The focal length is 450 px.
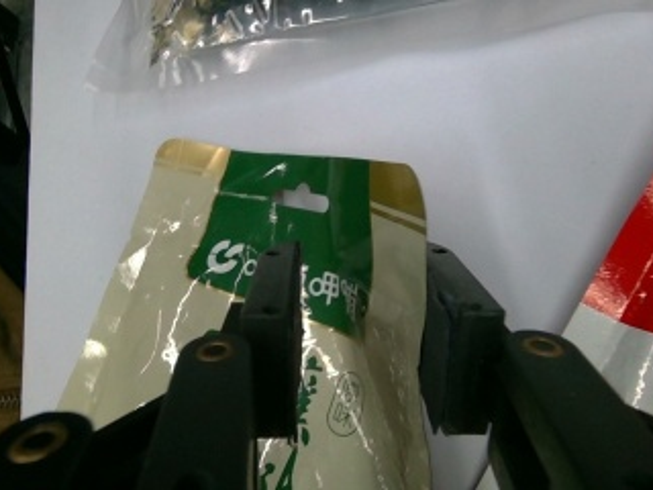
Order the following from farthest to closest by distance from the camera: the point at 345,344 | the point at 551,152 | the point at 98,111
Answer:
1. the point at 98,111
2. the point at 551,152
3. the point at 345,344

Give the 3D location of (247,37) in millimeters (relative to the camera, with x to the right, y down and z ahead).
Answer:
(-28, -75, 159)

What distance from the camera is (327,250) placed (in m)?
0.115

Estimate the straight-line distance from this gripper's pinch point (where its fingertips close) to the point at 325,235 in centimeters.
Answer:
1.2

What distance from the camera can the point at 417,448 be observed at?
4.42 inches

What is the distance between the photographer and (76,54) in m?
0.189

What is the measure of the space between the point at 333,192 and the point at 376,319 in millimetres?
33

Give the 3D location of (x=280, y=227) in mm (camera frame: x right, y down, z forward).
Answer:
(-13, -5, 128)

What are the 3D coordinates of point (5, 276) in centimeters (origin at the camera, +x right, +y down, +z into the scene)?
(-19.3, 1.9, 26.0)

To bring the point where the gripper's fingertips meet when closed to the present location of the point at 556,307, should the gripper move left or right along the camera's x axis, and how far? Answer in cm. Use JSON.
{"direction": "right", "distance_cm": 5.6}

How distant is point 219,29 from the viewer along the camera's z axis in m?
0.158

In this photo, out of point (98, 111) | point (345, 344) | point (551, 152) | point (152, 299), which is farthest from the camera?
point (98, 111)

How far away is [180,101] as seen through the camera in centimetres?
16.8

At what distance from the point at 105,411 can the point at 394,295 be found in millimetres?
108

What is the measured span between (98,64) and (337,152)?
0.113 metres

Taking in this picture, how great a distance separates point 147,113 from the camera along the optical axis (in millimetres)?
171

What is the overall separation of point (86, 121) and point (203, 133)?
56mm

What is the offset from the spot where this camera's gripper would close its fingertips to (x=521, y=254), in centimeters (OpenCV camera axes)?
(4.9, -0.4, 1.3)

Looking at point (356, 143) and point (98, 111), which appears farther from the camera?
point (98, 111)

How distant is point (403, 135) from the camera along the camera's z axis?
0.143m

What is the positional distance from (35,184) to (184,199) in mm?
72

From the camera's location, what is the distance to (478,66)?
142 mm

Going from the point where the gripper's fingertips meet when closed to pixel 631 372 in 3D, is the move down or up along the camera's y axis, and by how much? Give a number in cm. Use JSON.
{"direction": "down", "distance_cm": 2.4}

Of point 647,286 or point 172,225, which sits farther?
point 172,225

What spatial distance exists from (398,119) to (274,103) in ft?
0.148

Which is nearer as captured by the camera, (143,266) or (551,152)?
(551,152)

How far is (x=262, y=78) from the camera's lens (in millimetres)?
161
